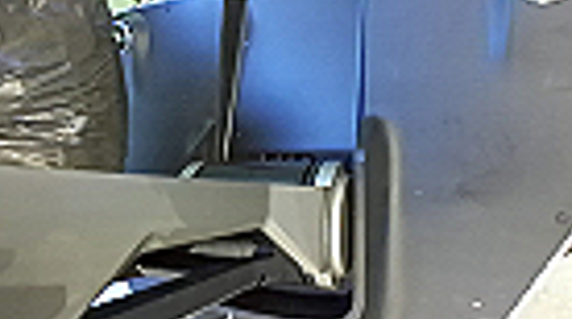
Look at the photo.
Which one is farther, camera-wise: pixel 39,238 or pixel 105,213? pixel 105,213
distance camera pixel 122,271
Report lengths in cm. 16.2
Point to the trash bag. 26,72
